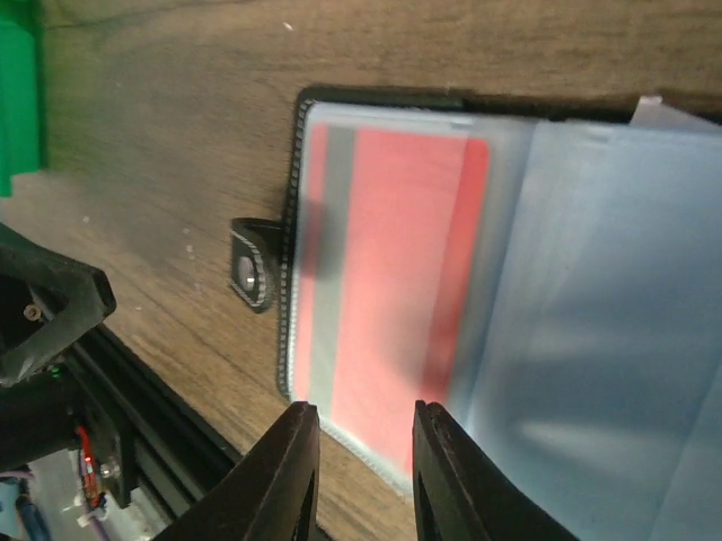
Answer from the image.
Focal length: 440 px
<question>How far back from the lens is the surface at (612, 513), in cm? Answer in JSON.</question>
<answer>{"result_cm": 8.0}</answer>
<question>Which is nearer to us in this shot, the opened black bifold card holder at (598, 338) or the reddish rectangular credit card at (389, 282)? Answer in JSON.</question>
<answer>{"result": "opened black bifold card holder"}</answer>
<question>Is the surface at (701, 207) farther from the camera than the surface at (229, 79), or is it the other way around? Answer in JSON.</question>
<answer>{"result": "surface at (229, 79)"}</answer>
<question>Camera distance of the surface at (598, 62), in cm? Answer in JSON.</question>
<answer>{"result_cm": 8.0}</answer>
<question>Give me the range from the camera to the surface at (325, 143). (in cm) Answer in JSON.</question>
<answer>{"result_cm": 11.8}</answer>
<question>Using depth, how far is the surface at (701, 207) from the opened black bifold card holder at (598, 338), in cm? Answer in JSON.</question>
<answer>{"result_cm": 2.6}</answer>
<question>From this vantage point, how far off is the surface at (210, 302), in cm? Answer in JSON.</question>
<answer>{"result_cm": 19.2}</answer>
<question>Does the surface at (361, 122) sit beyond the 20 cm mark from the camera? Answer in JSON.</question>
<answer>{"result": false}</answer>
